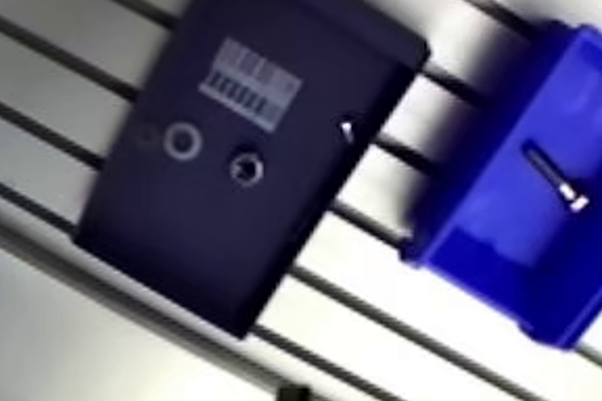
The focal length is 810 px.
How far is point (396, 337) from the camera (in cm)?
52.1
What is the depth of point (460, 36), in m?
0.43
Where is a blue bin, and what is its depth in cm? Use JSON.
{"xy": [490, 253], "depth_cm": 48.4}
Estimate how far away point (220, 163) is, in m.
0.47
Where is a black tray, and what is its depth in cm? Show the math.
Position in the image: (210, 253)
Endpoints: (146, 79), (337, 191)
Apparent span = √((337 − 146)² + (191 − 79)²) = 221 px
Physical span ≈ 12.9 cm
Distance from the camera = focal length × physical span / apparent span = 810 × 12.9 / 221 = 47.3 cm
